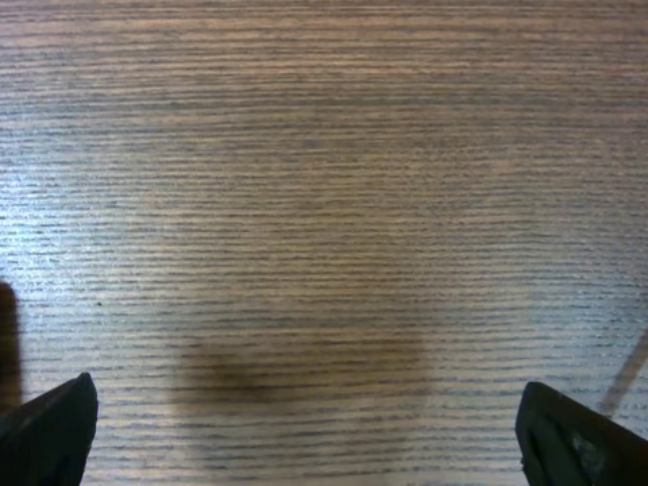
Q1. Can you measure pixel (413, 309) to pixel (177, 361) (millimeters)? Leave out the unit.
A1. 67

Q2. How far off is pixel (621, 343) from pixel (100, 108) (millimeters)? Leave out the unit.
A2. 161

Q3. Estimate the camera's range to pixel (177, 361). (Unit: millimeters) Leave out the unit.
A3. 119

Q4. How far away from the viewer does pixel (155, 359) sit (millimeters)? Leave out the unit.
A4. 119

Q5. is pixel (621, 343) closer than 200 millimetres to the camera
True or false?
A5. True.

